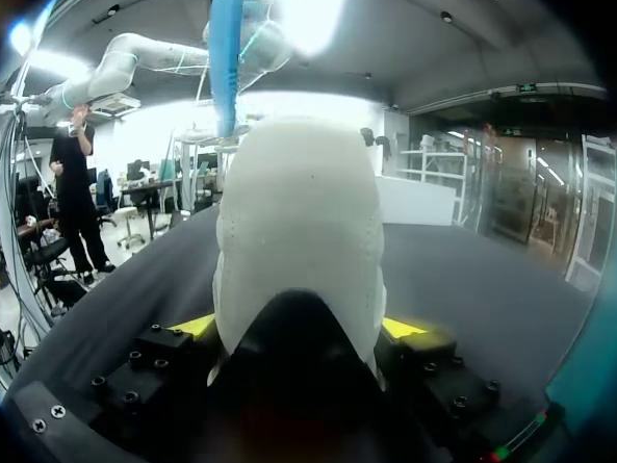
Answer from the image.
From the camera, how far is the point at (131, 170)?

Roughly 10.6 feet

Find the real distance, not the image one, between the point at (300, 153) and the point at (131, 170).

Roughly 16.0 feet

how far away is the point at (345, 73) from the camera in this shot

Roughly 12.0 feet

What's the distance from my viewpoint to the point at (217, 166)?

Roughly 12.8 feet

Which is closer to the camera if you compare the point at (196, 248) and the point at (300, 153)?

The point at (300, 153)

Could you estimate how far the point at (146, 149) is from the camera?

Roughly 11.2 feet

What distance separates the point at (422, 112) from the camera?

Roughly 13.6 feet

